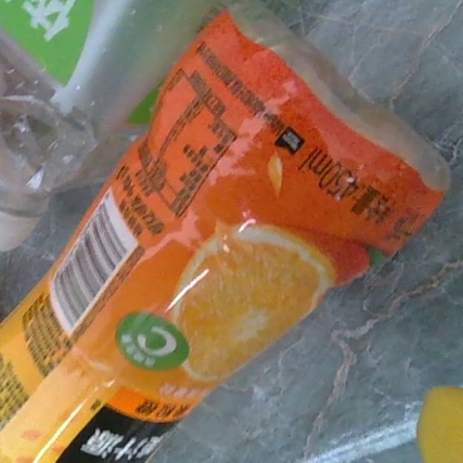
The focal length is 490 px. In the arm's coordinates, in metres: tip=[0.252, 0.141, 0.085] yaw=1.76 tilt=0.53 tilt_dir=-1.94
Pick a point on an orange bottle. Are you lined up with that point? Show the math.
Orange bottle: pixel (208, 290)
Where the gripper would land: (214, 366)
Error right in the picture ≈ 0.001 m
Error up in the picture ≈ 0.020 m
Picture right, in the arm's axes = (cos(yaw), sin(yaw)) = (cos(1.76), sin(1.76)) = (-0.188, 0.982)
Picture up, in the arm's axes = (-sin(yaw), cos(yaw)) = (-0.982, -0.188)
Move = error right × picture right + error up × picture up = 0.001 × (-0.188, 0.982) + 0.020 × (-0.982, -0.188) = (-0.020, -0.003) m
New position = tip + move = (0.252, 0.141) + (-0.020, -0.003) = (0.232, 0.138) m
Length of the move = √((-0.020)² + (-0.003)²) = 0.02022 m
Lined up (within 0.02 m)? 0.02022 ≥ 0.02, so no
